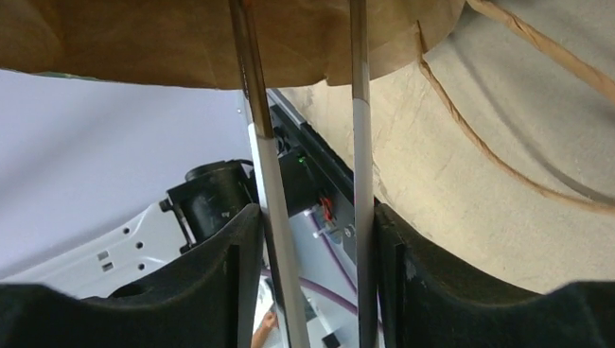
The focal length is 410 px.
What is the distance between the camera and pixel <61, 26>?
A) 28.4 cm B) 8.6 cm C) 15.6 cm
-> C
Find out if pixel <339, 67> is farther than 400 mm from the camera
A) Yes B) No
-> B
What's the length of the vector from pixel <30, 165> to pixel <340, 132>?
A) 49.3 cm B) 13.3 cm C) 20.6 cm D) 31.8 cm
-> A
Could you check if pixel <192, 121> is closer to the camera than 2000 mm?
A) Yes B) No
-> A
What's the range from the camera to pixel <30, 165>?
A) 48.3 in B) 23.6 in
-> B
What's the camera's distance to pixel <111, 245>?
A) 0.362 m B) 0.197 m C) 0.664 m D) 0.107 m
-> A
